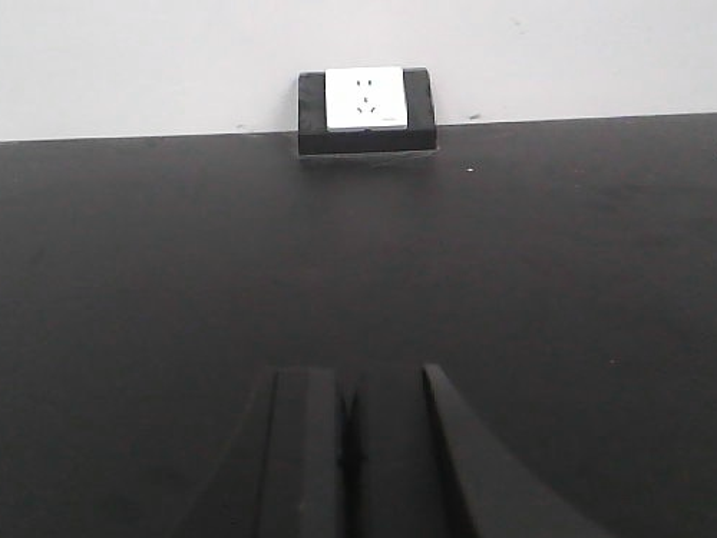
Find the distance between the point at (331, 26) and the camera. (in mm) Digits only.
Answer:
770
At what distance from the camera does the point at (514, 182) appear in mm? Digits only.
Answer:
660
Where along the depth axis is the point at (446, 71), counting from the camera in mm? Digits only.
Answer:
797
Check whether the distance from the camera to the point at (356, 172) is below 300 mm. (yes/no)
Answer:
No.
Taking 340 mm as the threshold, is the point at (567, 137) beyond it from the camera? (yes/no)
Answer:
Yes.
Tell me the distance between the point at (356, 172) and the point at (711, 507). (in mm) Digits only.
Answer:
452
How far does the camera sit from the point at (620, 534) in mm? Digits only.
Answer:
309
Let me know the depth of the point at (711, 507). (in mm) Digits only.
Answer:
319
